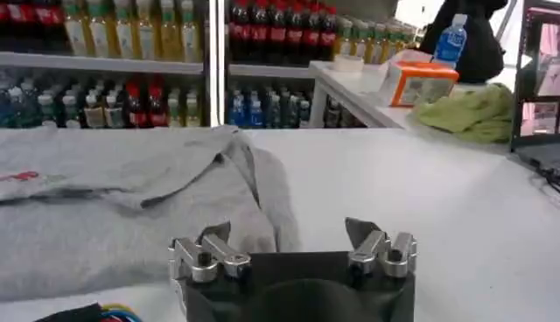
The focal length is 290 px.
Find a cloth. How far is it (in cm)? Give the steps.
Location: (473, 114)
Endpoints: (462, 92), (466, 139)
Apparent span = √((466 - 462)² + (139 - 92)²) = 47 px
Real span ≈ 9.5 cm
Depth = focal length · real span / apparent span = 290 · 9.5 / 47 = 58.6 cm
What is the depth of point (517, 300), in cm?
24.0
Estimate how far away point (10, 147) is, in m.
0.342
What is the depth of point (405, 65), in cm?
66.1
